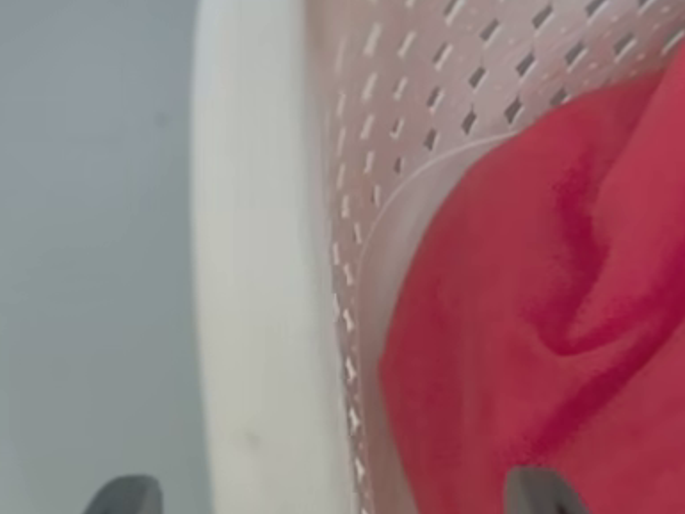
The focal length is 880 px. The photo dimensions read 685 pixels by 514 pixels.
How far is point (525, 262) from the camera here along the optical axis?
0.188 m

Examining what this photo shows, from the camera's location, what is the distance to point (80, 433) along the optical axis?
220mm

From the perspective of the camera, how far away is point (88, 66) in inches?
9.38

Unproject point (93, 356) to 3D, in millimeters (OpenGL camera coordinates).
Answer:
(-65, -26, -224)

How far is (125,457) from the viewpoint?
0.717 ft

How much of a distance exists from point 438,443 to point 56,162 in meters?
0.125

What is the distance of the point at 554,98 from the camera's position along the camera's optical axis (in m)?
0.208

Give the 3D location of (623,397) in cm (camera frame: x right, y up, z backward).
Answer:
(5.4, -2.7, -16.5)

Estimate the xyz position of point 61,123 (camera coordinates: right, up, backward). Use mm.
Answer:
(-75, 35, -235)

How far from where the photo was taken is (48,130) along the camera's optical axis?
0.235 metres

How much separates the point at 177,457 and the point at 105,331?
0.038 m

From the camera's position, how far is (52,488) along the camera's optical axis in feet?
0.712

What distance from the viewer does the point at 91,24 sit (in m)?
0.240

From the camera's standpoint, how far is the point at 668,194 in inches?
6.82
